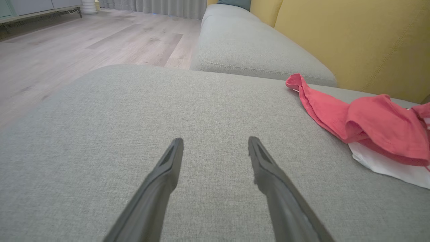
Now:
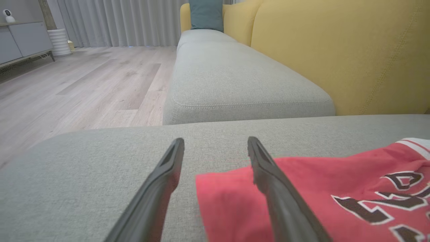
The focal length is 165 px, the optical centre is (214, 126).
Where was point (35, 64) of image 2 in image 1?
[63, 18]
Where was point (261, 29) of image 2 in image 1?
[287, 12]
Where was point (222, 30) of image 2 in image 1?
[248, 9]
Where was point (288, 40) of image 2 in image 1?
[310, 25]
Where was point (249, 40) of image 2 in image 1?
[273, 22]
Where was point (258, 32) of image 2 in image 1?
[284, 14]
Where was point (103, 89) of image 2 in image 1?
[129, 49]
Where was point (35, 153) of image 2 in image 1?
[106, 69]
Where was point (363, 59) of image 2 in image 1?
[370, 47]
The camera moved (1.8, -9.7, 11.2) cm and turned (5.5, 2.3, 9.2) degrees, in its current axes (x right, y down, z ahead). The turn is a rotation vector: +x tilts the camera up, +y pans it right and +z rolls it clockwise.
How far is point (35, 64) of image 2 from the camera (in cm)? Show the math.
In image 1: (63, 18)
Lens distortion: too large to triangulate
Depth by eye ≈ 203.9 cm
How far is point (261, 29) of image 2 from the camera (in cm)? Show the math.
In image 1: (287, 12)
Lens distortion: small
Without the rotation = (287, 12) rotated by (-5.5, -2.3, -9.2) degrees = (259, 27)
Disparity in x = 259 − 261 = -2 px, too small to triangulate
Depth by eye ≈ 113.8 cm
